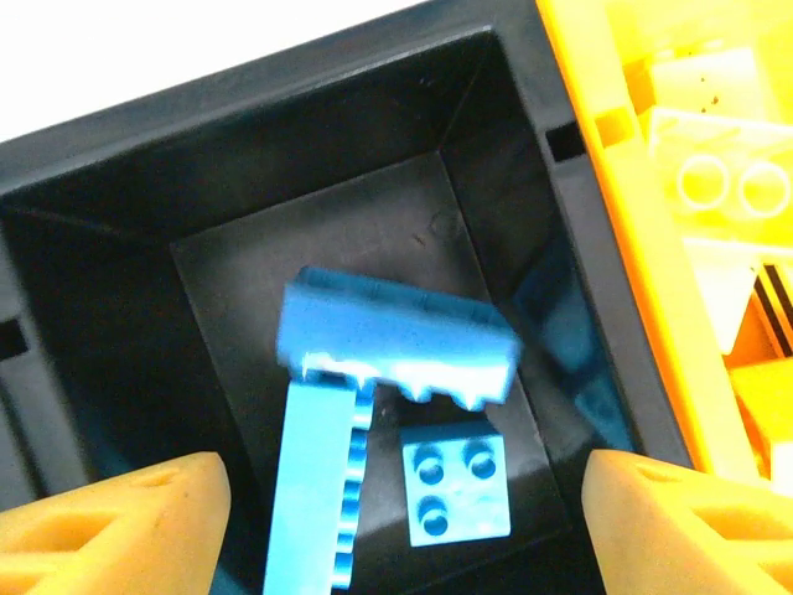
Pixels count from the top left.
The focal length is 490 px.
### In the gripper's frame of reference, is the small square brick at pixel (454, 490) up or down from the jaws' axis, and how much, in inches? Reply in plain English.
For the arm to point straight at the small square brick at pixel (454, 490), its up/down shift in the tool frame is 1.8 in down.

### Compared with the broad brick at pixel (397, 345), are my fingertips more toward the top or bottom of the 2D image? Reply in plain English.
The fingertips are nearer the bottom of the 2D image than the broad brick at pixel (397, 345).

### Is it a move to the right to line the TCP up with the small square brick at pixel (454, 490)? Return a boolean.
true

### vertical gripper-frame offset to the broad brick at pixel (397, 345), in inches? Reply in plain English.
For the arm to point straight at the broad brick at pixel (397, 345), its up/down shift in the gripper's own frame is 0.3 in up.

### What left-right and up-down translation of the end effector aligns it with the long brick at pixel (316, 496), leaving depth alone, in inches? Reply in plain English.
To face the long brick at pixel (316, 496) head-on, the hand should translate 1.0 in left and 1.5 in down.

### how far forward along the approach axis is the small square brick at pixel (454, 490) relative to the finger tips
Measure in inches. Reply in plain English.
Along where the gripper points, the separation between its tips and the small square brick at pixel (454, 490) is 1.6 in.

